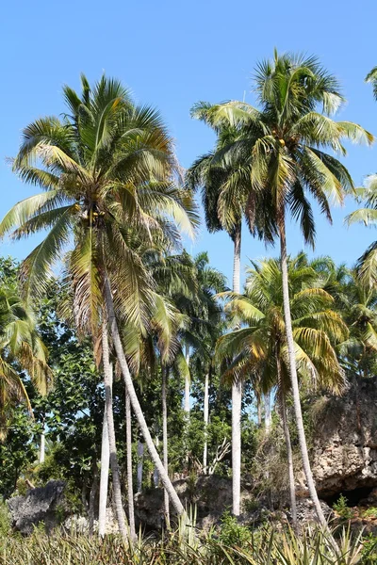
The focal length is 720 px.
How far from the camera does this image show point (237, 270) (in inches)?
1111

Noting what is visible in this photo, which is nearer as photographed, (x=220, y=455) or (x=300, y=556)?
(x=300, y=556)

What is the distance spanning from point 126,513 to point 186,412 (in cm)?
717

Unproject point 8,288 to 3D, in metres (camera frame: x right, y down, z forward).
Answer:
(-6.61, 0.23, 26.61)

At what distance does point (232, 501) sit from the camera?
92.4 feet

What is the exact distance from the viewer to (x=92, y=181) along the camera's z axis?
15.4 meters

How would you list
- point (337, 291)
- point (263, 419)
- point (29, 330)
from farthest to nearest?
point (263, 419) > point (337, 291) > point (29, 330)

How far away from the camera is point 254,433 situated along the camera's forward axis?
3472 cm

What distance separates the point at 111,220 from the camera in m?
16.0

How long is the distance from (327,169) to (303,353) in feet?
16.5

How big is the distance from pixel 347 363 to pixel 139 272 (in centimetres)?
1907

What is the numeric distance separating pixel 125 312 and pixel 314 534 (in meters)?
7.98

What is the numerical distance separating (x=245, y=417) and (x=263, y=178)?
25401 mm

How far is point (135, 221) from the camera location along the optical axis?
15445mm

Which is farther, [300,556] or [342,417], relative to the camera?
[342,417]

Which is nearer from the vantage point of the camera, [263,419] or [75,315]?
[75,315]

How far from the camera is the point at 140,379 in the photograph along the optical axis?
29125mm

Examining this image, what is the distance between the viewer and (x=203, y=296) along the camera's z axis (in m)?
33.8

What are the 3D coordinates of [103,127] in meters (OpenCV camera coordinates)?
(-1.83, -3.33, 15.55)

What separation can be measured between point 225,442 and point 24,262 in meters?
25.0

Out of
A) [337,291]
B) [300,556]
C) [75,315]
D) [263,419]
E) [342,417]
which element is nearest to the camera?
[300,556]

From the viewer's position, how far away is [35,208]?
51.5 ft

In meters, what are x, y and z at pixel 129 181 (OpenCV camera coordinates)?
(-1.28, -2.20, 15.70)
